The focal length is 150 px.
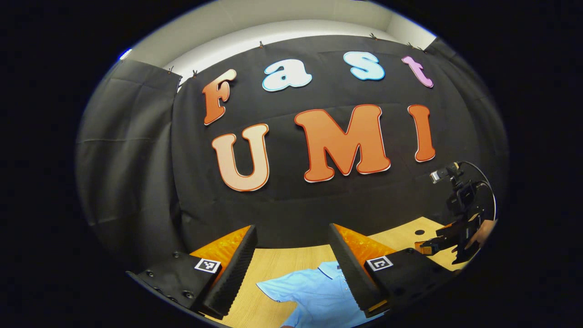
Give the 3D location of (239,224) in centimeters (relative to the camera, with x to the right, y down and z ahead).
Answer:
(-27.5, 35.0, 69.2)

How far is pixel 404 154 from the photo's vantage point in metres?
0.50

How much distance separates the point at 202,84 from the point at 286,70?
568 mm

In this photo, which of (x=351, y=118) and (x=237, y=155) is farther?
(x=237, y=155)

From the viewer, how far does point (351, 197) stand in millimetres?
566

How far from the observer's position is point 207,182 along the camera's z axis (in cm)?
70.7

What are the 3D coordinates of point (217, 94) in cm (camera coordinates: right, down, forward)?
(-41.7, -47.1, 65.1)

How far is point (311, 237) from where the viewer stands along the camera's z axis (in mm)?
624

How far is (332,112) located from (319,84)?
0.17 meters

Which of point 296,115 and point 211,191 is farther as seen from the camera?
point 211,191

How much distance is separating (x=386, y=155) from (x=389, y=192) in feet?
0.63

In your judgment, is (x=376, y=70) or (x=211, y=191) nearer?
(x=376, y=70)

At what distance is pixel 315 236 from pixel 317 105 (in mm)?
674

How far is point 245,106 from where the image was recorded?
2.036 feet

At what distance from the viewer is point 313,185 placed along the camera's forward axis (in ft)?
1.95

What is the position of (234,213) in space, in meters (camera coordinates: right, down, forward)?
(-0.295, 0.274, 0.689)

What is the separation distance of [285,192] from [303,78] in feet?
1.96

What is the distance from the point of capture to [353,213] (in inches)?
22.69

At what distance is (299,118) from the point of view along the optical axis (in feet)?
1.88

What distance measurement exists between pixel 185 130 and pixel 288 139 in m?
0.68

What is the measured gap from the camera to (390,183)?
0.53 metres
